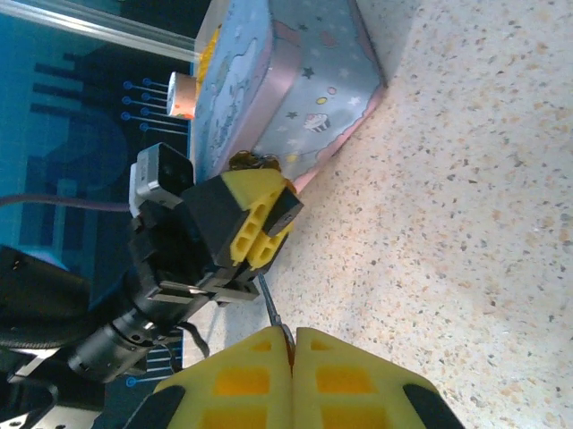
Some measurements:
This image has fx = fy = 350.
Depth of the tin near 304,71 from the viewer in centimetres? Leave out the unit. 18.8
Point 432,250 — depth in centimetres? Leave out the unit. 17.7
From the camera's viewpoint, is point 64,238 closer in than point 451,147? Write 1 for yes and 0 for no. 0
